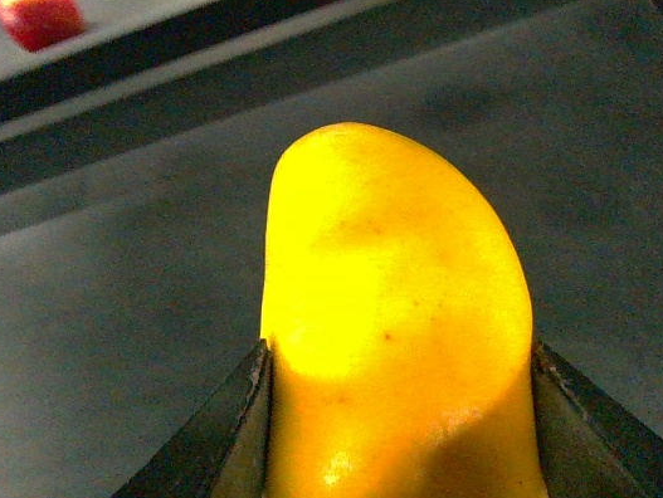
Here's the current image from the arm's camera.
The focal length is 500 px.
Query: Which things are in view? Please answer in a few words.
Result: Yellow fruit, red object, dark surface, gripper fingers
Query: Is the red fruit near (37, 11) at less than 510 mm from the camera? Answer yes or no.
Result: No
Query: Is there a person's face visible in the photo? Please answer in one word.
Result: No
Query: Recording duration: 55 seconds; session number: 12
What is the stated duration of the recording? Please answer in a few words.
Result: 55 seconds
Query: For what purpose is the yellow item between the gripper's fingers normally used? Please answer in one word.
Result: Eating
